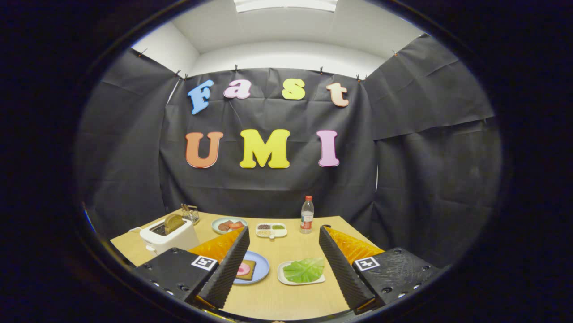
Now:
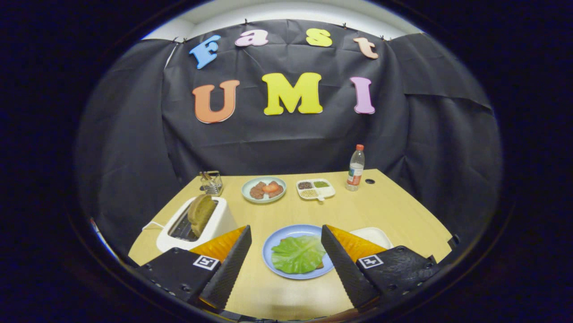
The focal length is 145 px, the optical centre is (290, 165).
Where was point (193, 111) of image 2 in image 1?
[184, 154]
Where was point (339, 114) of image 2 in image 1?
[304, 168]
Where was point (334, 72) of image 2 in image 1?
[303, 127]
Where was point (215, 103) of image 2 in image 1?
[203, 151]
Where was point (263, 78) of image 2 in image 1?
[241, 133]
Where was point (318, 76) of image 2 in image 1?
[288, 133]
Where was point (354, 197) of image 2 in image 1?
[304, 238]
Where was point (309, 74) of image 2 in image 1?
[279, 131]
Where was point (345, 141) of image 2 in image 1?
[310, 192]
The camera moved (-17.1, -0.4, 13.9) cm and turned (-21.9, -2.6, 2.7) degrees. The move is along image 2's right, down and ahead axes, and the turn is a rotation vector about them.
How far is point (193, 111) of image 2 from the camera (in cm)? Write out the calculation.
Match in image 1: (184, 154)
Lens distortion: too large to triangulate
Depth by eye: about 70.4 cm
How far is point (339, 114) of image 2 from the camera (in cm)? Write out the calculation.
Match in image 1: (304, 168)
Lens distortion: too large to triangulate
Depth by eye: about 82.3 cm
